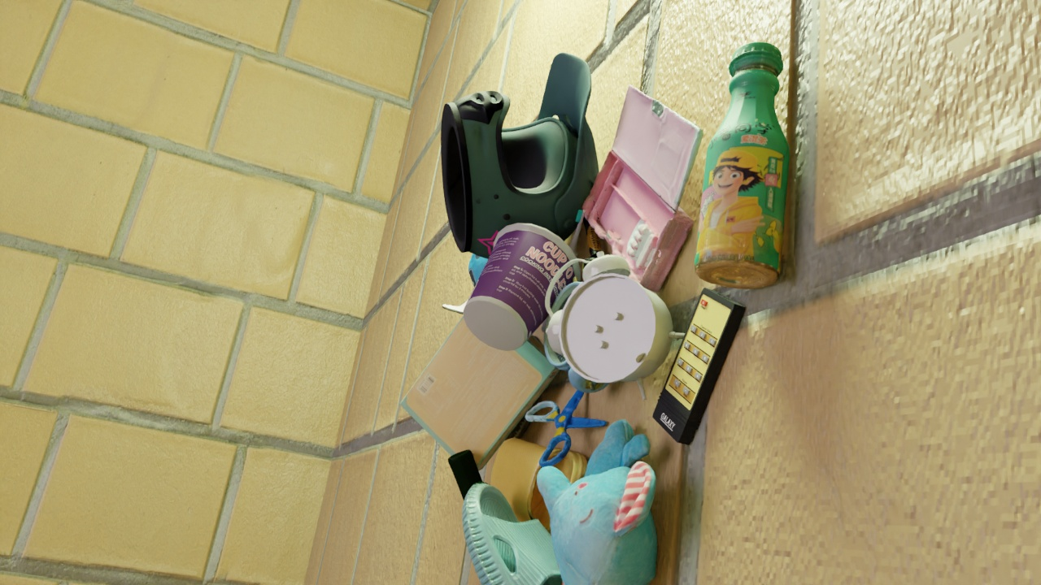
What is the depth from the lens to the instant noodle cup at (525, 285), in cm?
91.6
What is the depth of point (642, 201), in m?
0.819
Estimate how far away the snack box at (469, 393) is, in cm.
99.2
